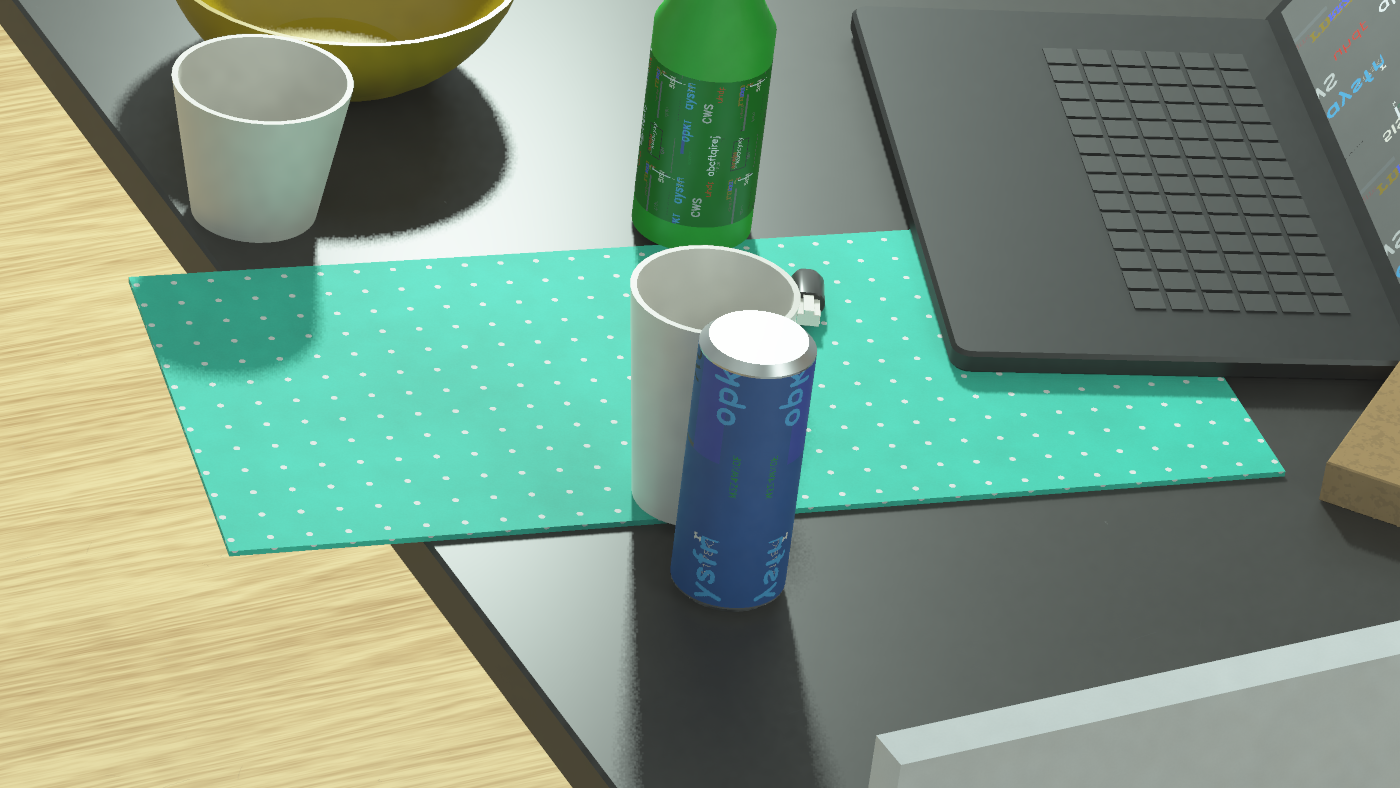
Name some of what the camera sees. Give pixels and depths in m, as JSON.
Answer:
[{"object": "cup", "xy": [258, 132], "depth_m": 2.624}, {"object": "laptop", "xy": [1150, 186], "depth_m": 2.782}]

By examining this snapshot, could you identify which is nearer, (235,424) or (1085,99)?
(235,424)

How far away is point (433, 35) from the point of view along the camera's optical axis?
2850 mm

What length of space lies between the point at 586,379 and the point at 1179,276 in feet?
1.058

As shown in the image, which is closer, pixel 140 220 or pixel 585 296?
pixel 585 296

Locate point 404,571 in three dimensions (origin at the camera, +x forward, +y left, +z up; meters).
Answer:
(3.854, 0.212, -0.127)

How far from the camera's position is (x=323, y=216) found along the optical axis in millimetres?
2701

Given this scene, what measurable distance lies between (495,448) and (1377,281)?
0.488m

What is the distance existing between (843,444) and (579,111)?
1.082ft

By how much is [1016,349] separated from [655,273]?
237mm

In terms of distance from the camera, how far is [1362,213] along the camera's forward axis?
2.774 m

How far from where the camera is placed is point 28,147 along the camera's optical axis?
4.297 meters

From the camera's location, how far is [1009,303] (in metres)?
2.671

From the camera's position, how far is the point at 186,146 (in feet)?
8.720

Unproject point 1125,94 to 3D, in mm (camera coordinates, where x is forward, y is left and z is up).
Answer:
(2865, -227, 160)

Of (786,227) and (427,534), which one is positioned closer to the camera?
(427,534)

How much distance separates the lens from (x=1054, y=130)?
9.263ft

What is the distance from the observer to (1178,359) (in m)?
2.646
